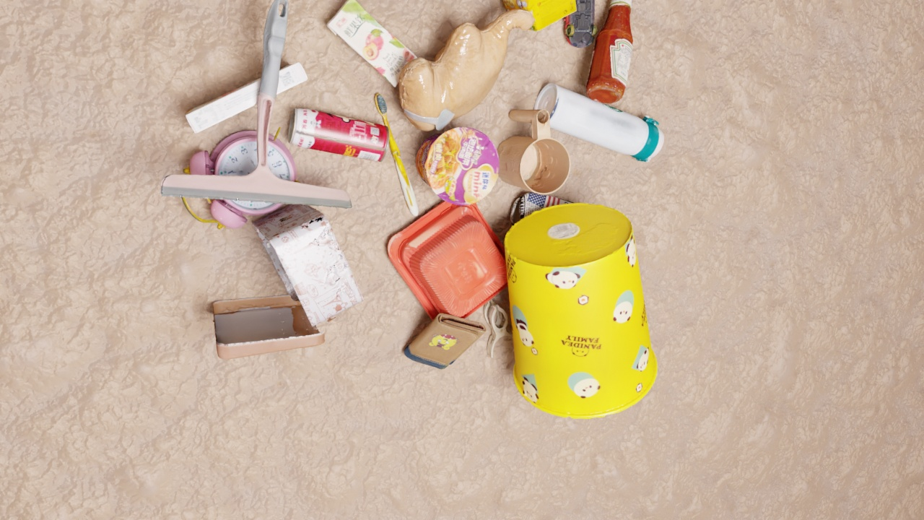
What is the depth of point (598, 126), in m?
1.036
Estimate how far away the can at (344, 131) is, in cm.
93.1
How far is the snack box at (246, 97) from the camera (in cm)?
86.2
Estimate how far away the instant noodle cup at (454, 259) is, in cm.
102.9
